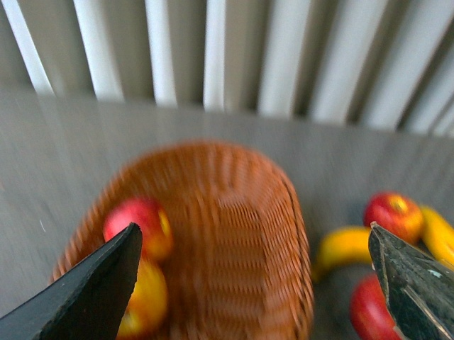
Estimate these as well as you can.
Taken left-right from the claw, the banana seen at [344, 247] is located 5in to the right.
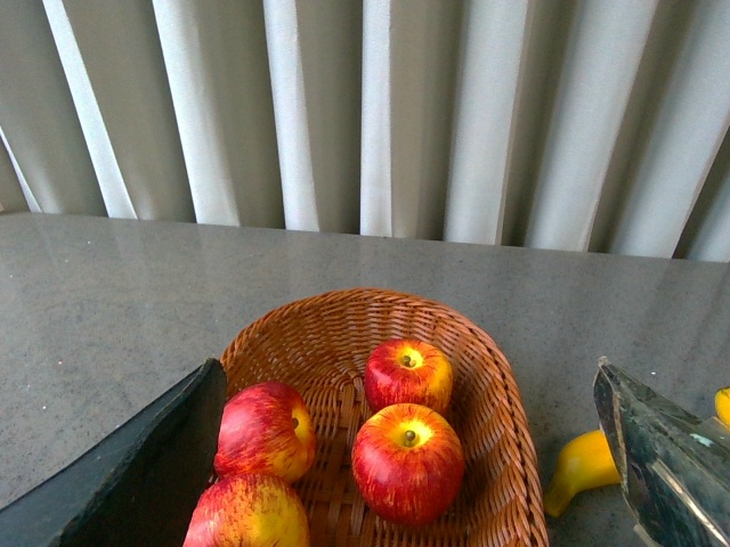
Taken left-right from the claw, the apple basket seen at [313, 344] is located 2in to the left.
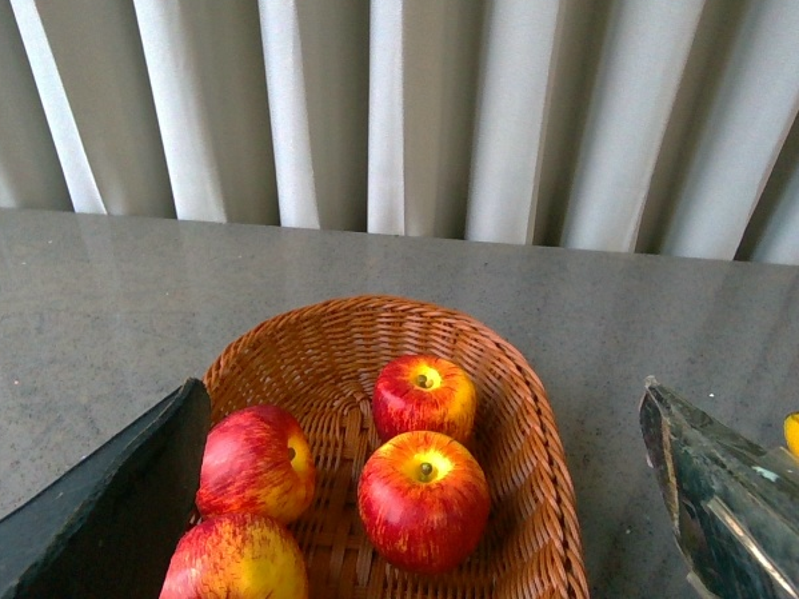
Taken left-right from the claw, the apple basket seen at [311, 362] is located 2in to the left.
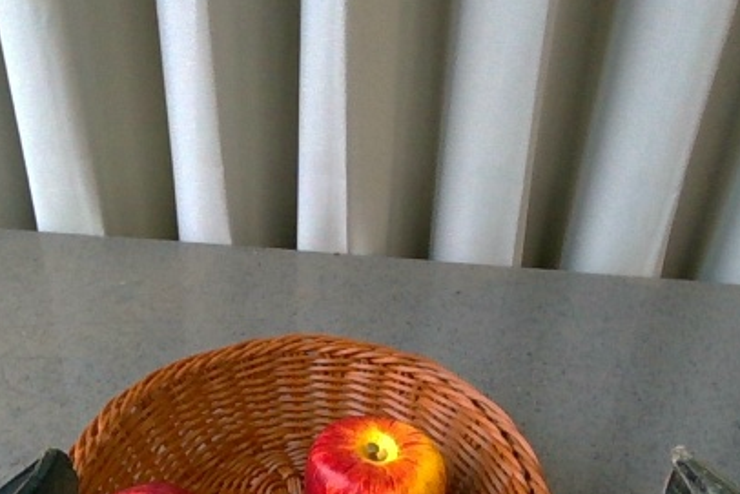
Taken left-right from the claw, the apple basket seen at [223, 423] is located 2in to the left.
